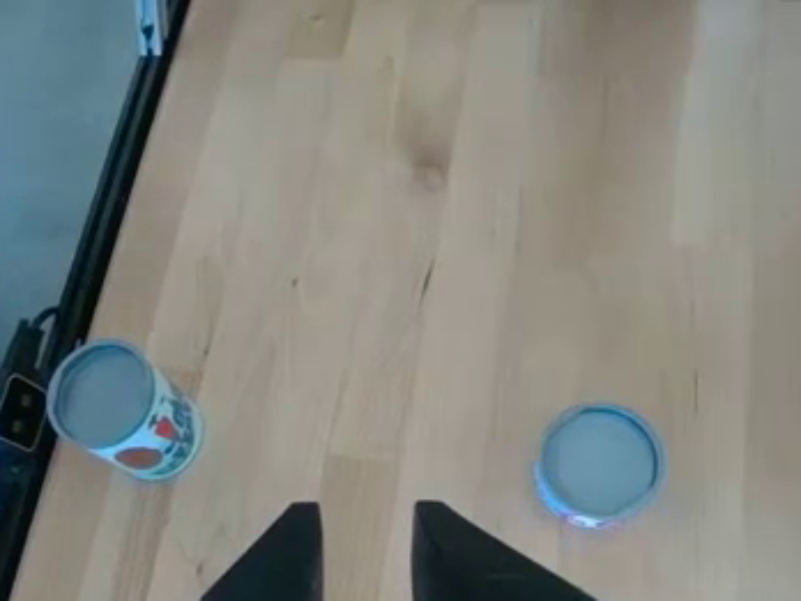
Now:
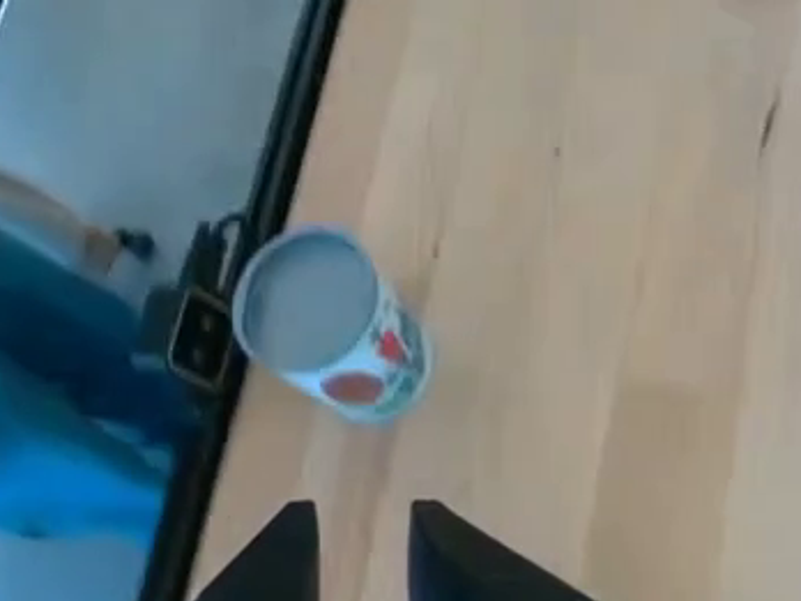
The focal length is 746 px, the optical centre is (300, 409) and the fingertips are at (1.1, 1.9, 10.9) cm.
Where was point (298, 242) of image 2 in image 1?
[98, 351]
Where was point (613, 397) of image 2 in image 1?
[323, 467]
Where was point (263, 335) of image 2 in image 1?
[70, 419]
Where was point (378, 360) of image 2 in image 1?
[156, 438]
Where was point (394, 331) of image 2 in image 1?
[168, 417]
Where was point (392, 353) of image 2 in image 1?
[167, 433]
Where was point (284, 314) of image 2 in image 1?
[86, 406]
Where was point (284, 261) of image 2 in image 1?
[87, 365]
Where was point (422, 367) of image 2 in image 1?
[192, 439]
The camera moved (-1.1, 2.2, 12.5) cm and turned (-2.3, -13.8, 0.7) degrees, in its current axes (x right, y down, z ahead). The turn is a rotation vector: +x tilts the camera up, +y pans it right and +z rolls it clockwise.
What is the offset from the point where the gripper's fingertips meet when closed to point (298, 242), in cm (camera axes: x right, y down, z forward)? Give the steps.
In image 1: (98, 351)
Lens distortion: small
Without the rotation = (98, 351) rotated by (2.3, 13.8, -0.7) degrees = (281, 324)
Parallax in y = 324 - 242 = 82 px
Pixels from centre = 324 - 409 = -85 px
Depth = (focal length * move down - pixels from centre * move ahead) / parallax = (746 * 2.2 - (-85) * 12.5) / 82 = (1641.2 - (-1062.5)) / 82 = 2703.7 / 82 = 33.0 cm
Right of the camera = (x - centre x) * depth / focal length = (298 - 300) * 33.0 / 746 = -0.1 cm
Down from the camera = (y - centre y) * depth / focal length = (242 - 409) * 33.0 / 746 = -7.4 cm
Offset = (right, down, depth) - fingertips = (-0.1, -7.4, 33.0) - (1.1, 1.9, 10.9) = (-1.2, -9.3, 22.1) cm
If I closed now, would that point be between the fingertips? no
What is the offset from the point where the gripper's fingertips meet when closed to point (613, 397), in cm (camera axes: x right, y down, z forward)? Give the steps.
In image 1: (323, 467)
Lens distortion: small
Without the rotation = (323, 467) rotated by (2.3, 13.8, -0.7) degrees = (508, 437)
Parallax in x = 508 - 613 = -105 px
Pixels from centre = 508 - 300 = 208 px
Depth = (focal length * move right - pixels from centre * move ahead) / parallax = (746 * (-1.1) - 208 * 12.5) / (-105) = (-820.6 - 2600) / (-105) = -3420.6 / (-105) = 32.6 cm
Right of the camera = (x - centre x) * depth / focal length = (613 - 300) * 32.6 / 746 = 13.7 cm
Down from the camera = (y - centre y) * depth / focal length = (397 - 409) * 32.6 / 746 = -0.5 cm
Offset = (right, down, depth) - fingertips = (13.7, -0.5, 32.6) - (1.1, 1.9, 10.9) = (12.6, -2.4, 21.7) cm
If I closed now, would that point be between the fingertips? no
